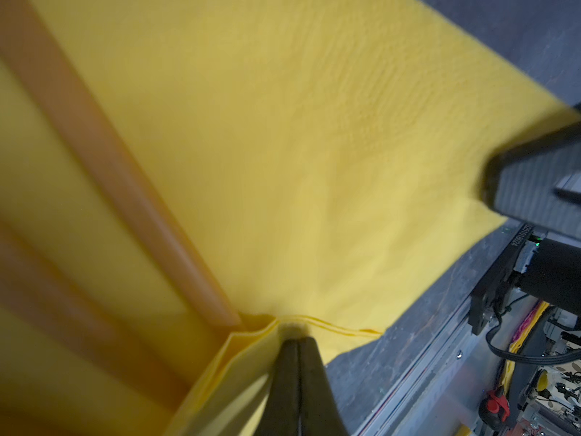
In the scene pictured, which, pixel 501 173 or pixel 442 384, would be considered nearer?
pixel 501 173

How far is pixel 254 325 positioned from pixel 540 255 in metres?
0.322

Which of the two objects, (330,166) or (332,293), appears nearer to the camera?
(330,166)

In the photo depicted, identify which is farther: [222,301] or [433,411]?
[433,411]

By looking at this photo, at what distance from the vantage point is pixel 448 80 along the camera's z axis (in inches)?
2.40

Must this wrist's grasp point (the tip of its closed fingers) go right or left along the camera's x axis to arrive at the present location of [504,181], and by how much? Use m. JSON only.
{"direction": "right", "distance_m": 0.056}

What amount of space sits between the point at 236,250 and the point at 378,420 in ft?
0.638

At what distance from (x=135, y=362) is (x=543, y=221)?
113mm

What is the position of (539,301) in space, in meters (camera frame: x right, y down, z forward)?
(0.534, 0.168, 0.518)

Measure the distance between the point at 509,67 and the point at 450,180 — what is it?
29 mm

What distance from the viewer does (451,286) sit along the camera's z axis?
7.47 inches

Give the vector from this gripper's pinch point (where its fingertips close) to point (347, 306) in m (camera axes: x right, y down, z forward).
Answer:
(0.022, -0.016, 0.004)

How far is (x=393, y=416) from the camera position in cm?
20.2

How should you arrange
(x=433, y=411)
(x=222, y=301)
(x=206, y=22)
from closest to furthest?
1. (x=206, y=22)
2. (x=222, y=301)
3. (x=433, y=411)

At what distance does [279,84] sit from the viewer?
57 millimetres

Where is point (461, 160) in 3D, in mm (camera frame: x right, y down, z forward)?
(49, -16, 70)

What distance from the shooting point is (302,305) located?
8.9cm

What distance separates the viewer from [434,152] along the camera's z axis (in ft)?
0.226

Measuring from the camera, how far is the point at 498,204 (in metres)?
0.066

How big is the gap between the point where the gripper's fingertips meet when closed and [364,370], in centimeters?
7.4

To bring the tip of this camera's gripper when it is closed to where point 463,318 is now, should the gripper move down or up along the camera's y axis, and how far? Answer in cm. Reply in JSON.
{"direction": "down", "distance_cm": 4.2}

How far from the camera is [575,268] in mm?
232

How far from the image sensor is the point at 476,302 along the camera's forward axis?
231mm

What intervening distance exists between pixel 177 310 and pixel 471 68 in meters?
0.096

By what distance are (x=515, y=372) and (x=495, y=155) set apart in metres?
0.651

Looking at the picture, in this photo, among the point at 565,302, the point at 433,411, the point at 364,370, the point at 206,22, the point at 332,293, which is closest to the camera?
the point at 206,22

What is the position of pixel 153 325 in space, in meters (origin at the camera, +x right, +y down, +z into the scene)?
(-0.035, 0.026, 0.064)
